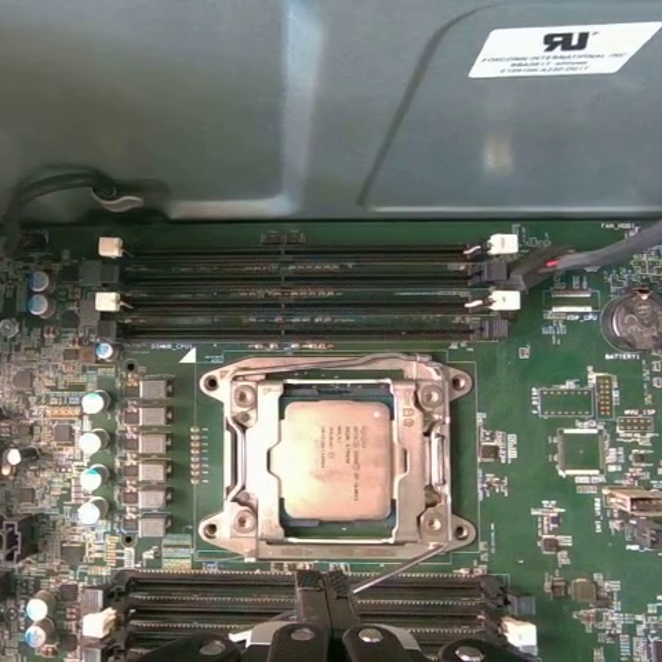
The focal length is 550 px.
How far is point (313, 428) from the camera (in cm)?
20.0
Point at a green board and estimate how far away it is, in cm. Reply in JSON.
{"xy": [585, 457], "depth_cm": 20.3}
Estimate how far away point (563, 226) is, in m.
0.21
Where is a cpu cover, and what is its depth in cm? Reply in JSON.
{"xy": [426, 462], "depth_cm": 20.0}
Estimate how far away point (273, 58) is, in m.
0.11
